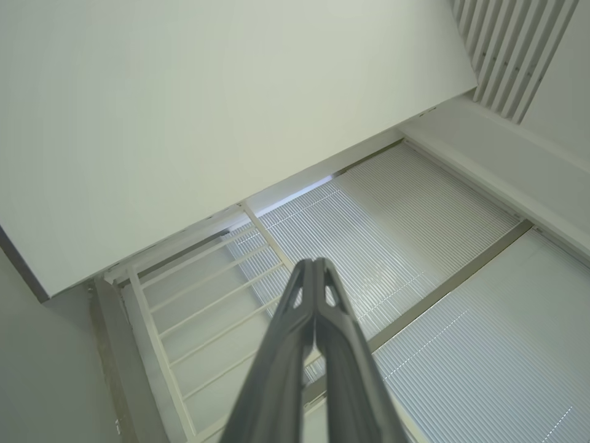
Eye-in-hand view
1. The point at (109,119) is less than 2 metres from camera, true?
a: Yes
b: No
a
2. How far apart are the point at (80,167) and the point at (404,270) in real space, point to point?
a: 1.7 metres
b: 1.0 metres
a
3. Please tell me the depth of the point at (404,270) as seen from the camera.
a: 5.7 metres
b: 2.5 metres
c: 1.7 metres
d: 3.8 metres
c
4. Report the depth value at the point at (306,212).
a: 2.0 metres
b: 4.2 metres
a
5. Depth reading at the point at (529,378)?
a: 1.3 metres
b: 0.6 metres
a
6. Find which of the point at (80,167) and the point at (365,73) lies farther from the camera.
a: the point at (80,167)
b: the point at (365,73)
b
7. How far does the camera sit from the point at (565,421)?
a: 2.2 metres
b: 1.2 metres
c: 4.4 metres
b
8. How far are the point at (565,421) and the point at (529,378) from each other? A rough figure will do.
0.2 metres
